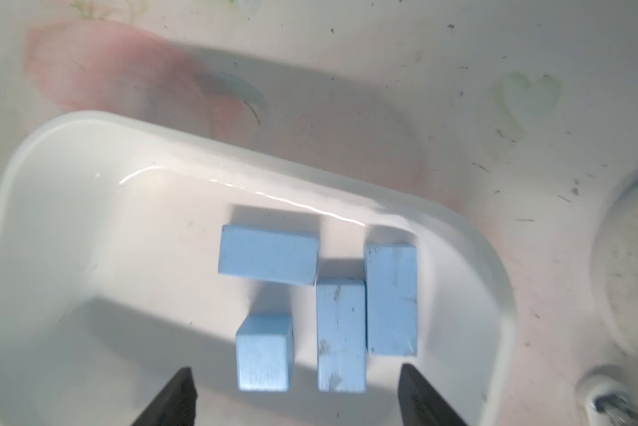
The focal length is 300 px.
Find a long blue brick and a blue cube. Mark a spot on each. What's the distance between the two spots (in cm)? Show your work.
Long blue brick: pixel (390, 259), depth ≈ 17.4 cm
Blue cube: pixel (265, 333), depth ≈ 16.8 cm
Gap across the image ≈ 8.1 cm
Depth gap = 17.4 − 16.8 = 0.6 cm
Total distance = √(gap across the image² + depth gap²) = √(8.1² + 0.6²) = 8.1 cm
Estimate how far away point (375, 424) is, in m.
0.193
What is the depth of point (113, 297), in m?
0.208
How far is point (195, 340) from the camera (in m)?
0.203
